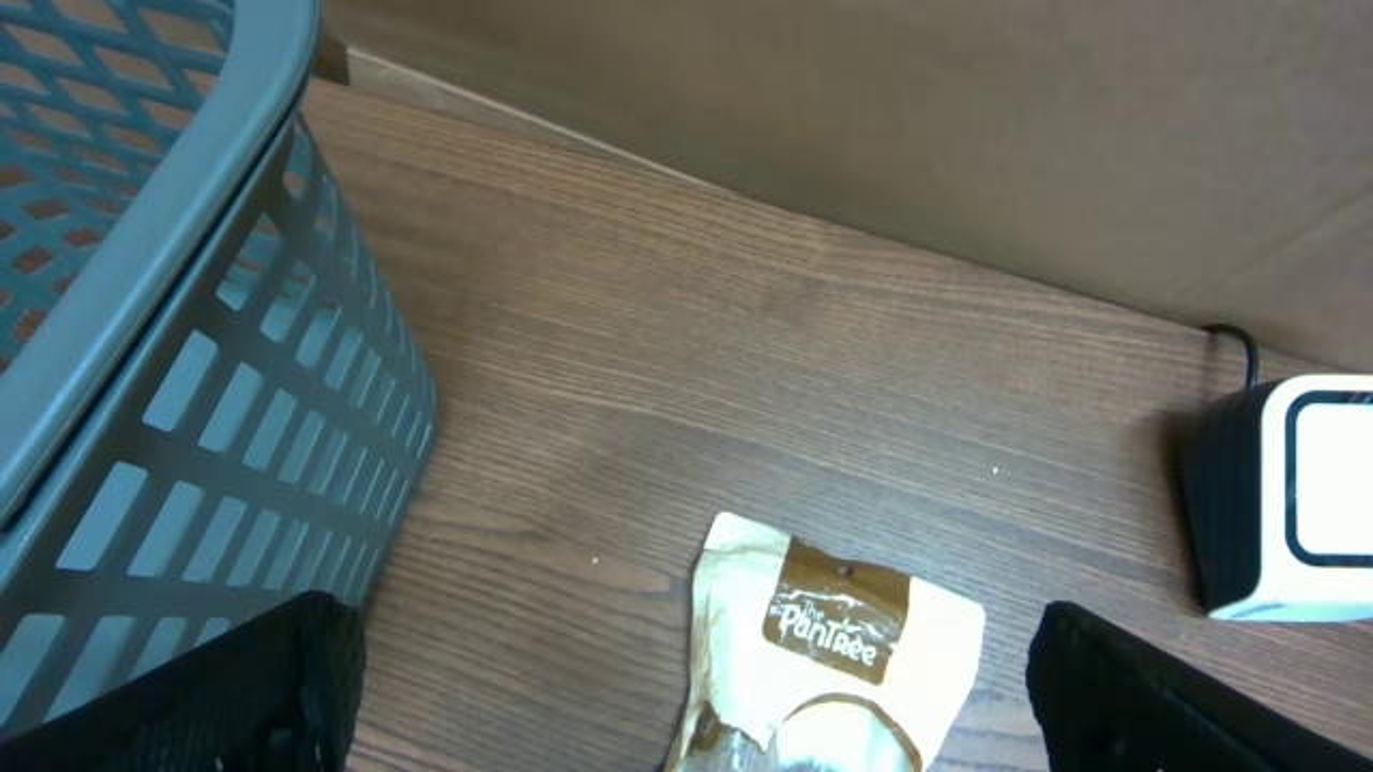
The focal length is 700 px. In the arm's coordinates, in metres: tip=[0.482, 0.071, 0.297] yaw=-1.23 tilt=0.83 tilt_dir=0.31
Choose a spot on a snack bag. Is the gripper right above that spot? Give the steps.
Snack bag: pixel (837, 644)
Spot straight below the gripper: (667, 656)
Offset right in the picture ≈ 0.087 m
Offset up in the picture ≈ 0.005 m
Picture right, in the arm's axes = (cos(yaw), sin(yaw)) = (cos(-1.23), sin(-1.23)) = (0.334, -0.942)
Picture up, in the arm's axes = (-sin(yaw), cos(yaw)) = (0.942, 0.334)
Move = offset right · picture right + offset up · picture up = 0.087 · (0.334, -0.942) + 0.005 · (0.942, 0.334) = (0.034, -0.080) m
Target = tip + move = (0.482, 0.071) + (0.034, -0.080) = (0.516, -0.009) m
Distance to move = √(0.034² + (-0.080)²) = 0.087 m
Lined up (within 0.02 m)? 0.087 ≥ 0.02, so no
